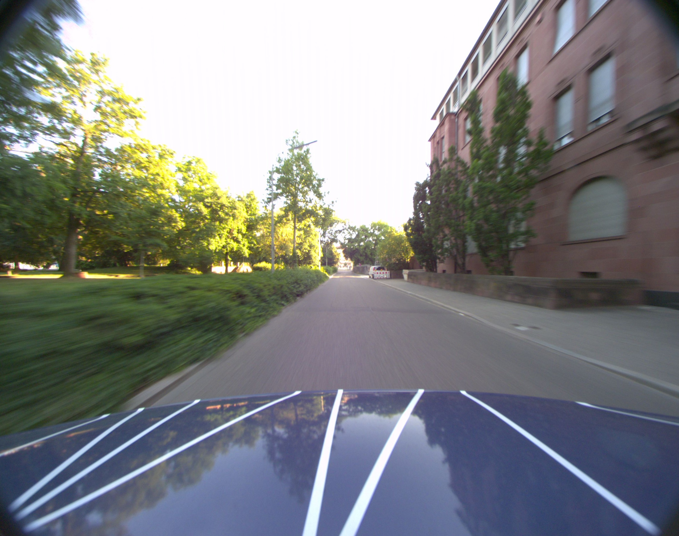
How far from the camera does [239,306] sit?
6859 millimetres

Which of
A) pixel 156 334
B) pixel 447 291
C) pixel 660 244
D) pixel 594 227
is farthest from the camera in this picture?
pixel 447 291

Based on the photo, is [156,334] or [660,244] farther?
[660,244]

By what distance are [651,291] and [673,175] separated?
352cm

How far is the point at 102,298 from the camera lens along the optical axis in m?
4.60

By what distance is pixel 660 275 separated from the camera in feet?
24.1

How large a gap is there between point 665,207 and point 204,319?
13.1 metres

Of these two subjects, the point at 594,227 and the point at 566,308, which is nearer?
the point at 566,308

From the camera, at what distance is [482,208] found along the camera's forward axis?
35.6 feet

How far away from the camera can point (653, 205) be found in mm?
7544

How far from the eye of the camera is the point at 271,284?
9.73 meters

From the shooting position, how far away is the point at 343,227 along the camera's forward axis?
70706 millimetres

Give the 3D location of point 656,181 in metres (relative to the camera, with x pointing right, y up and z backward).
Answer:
(9.89, 2.78, -7.46)

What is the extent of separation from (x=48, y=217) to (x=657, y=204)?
3505 cm

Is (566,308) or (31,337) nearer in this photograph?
(31,337)

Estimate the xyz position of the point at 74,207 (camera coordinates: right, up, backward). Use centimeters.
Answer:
(-2441, 575, -2180)

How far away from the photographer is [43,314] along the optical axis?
3338mm

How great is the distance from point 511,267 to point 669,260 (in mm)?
4701

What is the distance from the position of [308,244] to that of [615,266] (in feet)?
147

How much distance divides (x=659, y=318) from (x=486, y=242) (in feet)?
18.4

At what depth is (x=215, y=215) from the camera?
107ft

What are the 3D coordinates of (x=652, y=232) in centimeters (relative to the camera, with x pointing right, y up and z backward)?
(988, 120, -755)

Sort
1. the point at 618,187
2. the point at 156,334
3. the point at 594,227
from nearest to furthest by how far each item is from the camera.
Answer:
the point at 156,334 → the point at 618,187 → the point at 594,227
